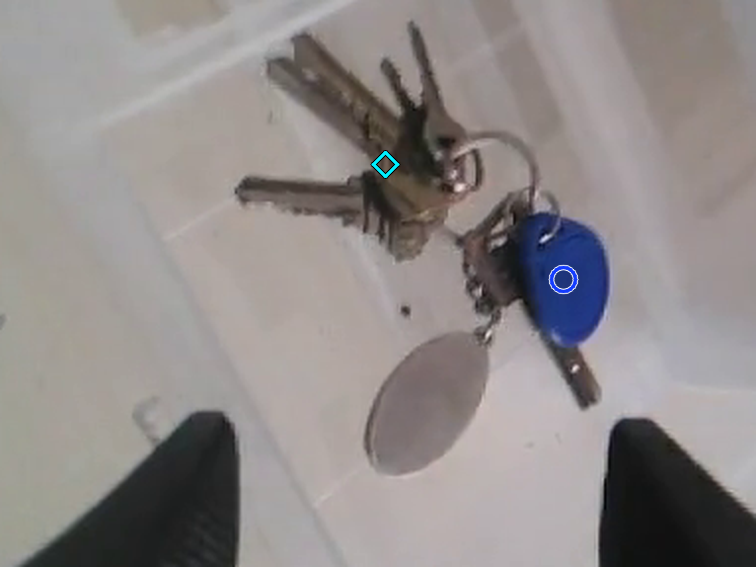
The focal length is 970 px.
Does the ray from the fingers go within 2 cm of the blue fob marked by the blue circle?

nope

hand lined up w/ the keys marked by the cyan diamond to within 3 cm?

yep

